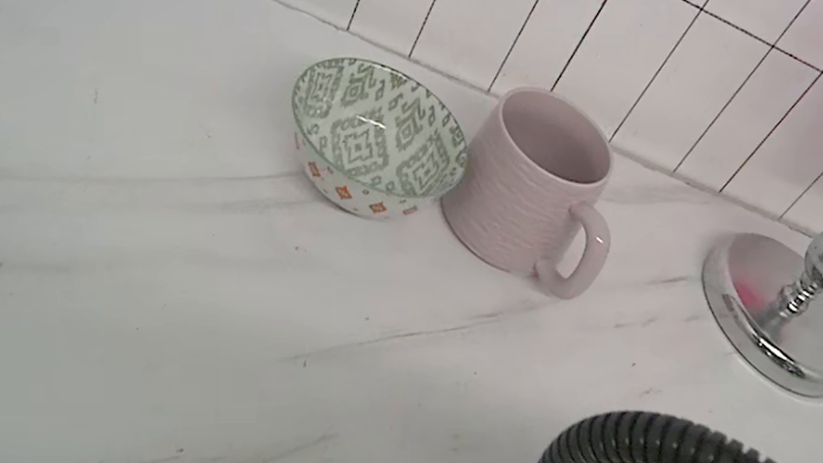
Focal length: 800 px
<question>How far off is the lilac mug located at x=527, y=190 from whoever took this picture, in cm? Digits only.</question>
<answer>50.6</answer>
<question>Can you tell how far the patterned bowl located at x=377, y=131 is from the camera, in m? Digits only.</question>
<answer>0.535</answer>
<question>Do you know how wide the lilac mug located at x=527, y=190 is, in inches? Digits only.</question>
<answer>3.8</answer>
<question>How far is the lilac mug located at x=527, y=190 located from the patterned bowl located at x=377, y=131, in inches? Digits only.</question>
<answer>4.3</answer>
